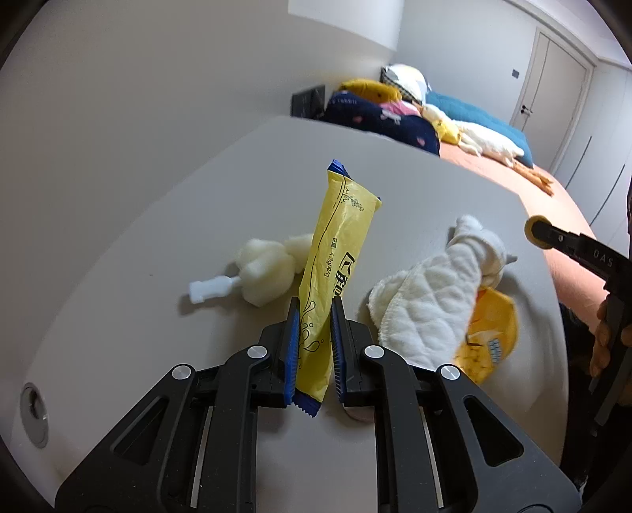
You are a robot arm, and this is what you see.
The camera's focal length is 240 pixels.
How do the spot at pixel 257,315 and the spot at pixel 454,73 compare, which is closer to the camera? the spot at pixel 257,315
In terms of depth, which comes first from the camera: the spot at pixel 440,306 or the spot at pixel 477,115? the spot at pixel 440,306
Camera distance of the spot at pixel 179,192? 24.7 cm
Where along the depth axis is the spot at pixel 283,88, counting from the camera? 38.6 cm
How far back from the lens is the spot at pixel 337,279? 12.4 cm
Please estimate how far the spot at pixel 337,279 lies from the spot at pixel 440,306. 6.6 cm
